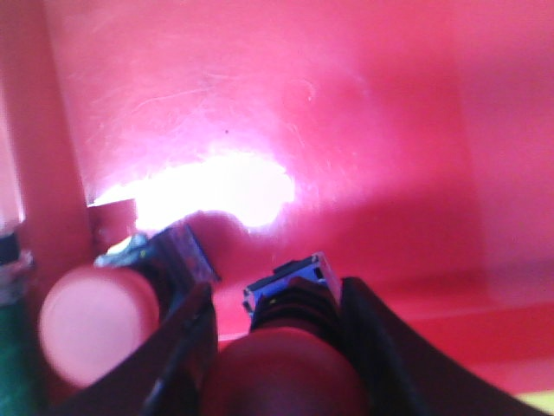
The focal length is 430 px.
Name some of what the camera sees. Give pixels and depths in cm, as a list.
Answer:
- red tray (345, 113): 19.8 cm

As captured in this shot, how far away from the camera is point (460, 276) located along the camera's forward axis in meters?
0.198

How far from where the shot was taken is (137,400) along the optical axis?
0.065 metres

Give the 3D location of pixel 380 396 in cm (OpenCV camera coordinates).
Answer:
(2.0, 3.7, 8.1)

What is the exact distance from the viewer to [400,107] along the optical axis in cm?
19.4

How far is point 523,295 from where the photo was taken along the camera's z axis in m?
0.193

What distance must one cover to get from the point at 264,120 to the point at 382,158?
0.190ft

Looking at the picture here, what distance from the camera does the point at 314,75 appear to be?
0.198 m

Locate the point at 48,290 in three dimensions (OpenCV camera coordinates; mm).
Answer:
(-94, 38, 179)

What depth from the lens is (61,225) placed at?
0.662 ft

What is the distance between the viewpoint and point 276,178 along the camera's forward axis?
0.204 metres

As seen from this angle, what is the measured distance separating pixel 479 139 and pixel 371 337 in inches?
5.48

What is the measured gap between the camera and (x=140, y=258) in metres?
0.168

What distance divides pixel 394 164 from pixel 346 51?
0.183 feet

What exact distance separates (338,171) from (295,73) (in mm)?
50
